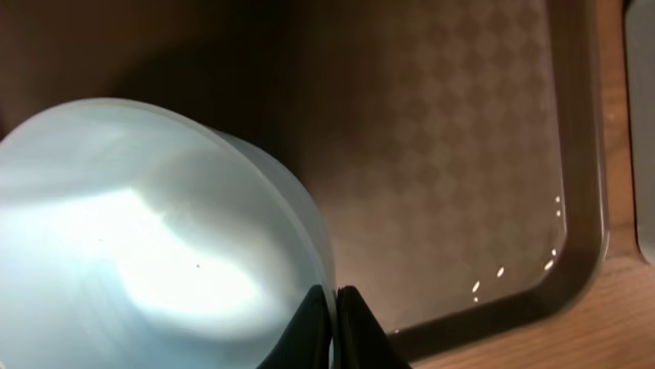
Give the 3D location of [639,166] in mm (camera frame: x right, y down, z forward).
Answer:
(189, -11, 202)

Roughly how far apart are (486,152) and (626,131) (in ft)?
0.319

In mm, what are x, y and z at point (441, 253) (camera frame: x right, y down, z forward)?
(63, 39, 188)

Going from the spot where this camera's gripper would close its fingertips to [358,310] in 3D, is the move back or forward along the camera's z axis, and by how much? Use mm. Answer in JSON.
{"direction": "back", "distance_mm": 19}

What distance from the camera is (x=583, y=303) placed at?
8.42 inches

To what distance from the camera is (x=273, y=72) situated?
0.525 ft

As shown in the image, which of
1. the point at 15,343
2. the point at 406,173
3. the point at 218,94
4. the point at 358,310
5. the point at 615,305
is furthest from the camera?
the point at 615,305

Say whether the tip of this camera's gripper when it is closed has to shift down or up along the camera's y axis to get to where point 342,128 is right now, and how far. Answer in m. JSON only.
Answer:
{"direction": "up", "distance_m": 0.062}

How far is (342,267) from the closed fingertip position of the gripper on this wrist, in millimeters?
85

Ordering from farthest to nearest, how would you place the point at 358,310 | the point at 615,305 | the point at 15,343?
1. the point at 615,305
2. the point at 15,343
3. the point at 358,310

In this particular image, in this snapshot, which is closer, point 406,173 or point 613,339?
point 406,173

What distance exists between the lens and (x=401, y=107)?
173 mm

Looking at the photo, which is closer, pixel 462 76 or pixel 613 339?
pixel 462 76

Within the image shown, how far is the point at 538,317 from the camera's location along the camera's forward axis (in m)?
0.191

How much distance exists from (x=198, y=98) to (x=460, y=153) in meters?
0.138

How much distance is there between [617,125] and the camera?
7.86 inches

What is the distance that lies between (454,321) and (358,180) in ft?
0.334

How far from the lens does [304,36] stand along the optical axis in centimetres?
16.0

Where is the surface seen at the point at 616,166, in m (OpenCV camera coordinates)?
(0.177, -0.011, 0.204)

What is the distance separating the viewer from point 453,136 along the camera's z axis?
180 millimetres

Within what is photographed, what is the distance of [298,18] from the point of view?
0.159 metres

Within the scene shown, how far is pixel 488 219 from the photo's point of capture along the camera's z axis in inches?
7.48

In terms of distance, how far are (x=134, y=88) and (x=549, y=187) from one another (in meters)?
0.226

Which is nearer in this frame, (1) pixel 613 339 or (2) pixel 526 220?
(2) pixel 526 220

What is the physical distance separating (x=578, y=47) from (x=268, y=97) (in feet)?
0.544

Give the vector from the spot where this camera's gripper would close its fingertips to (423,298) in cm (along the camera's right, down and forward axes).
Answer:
(5.4, 3.1, 9.5)

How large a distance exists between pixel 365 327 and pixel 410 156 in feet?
0.405
